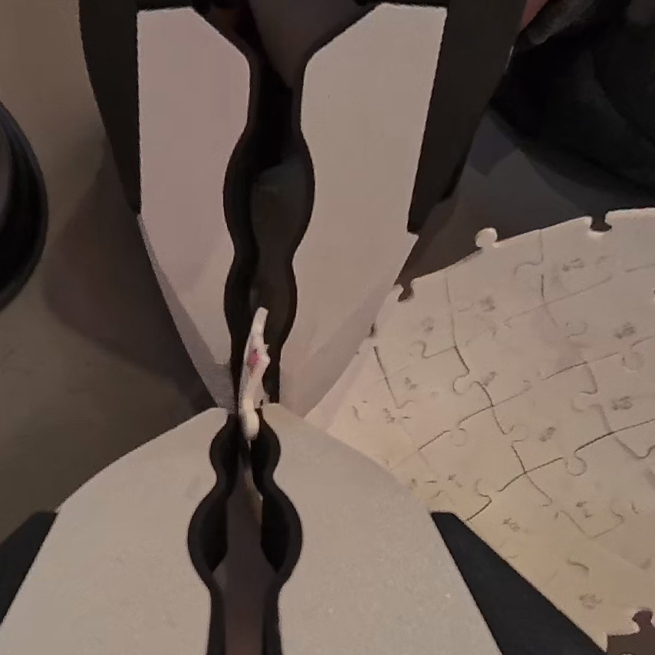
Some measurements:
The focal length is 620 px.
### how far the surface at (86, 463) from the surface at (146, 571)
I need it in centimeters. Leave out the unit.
8.3

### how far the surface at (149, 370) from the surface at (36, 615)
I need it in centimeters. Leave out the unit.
10.7

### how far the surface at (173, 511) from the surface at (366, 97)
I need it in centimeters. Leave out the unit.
9.3

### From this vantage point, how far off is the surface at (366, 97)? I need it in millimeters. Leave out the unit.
140

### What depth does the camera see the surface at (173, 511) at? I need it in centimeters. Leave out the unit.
8.9

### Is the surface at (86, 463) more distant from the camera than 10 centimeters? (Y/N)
Y

